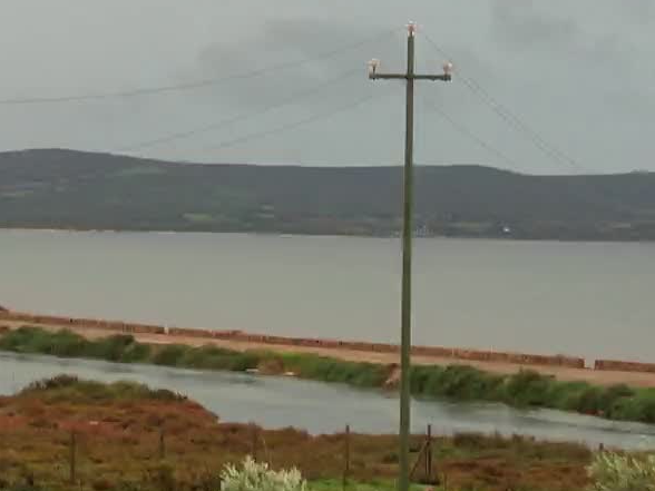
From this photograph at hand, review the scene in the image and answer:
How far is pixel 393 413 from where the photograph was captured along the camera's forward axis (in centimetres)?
7579

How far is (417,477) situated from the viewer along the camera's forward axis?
46.6m

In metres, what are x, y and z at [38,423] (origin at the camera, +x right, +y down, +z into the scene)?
(-13.91, 8.61, 60.79)

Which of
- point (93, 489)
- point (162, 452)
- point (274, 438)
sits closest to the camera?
point (93, 489)

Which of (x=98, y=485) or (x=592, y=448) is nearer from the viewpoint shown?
(x=98, y=485)

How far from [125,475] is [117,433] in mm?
17214

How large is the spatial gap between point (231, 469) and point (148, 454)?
118 feet

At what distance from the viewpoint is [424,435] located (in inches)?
2468

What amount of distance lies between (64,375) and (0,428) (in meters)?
23.1

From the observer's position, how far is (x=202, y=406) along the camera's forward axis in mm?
73332

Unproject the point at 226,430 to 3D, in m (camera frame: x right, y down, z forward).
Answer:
(-4.79, 8.78, 60.59)

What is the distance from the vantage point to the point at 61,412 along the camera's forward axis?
66.8 meters

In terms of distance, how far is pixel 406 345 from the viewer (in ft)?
108

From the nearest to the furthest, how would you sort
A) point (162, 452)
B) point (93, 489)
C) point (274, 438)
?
point (93, 489)
point (162, 452)
point (274, 438)

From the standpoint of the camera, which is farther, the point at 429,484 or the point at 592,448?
the point at 592,448

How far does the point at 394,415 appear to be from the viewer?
246 ft

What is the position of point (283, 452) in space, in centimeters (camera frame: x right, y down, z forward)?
(-178, 830, 5138)

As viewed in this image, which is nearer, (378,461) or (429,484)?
(429,484)

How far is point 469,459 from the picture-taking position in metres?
54.4

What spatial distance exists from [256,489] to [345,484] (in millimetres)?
27208

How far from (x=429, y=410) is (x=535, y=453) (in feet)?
72.9

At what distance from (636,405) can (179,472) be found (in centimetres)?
4266

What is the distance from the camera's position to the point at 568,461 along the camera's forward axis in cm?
5616
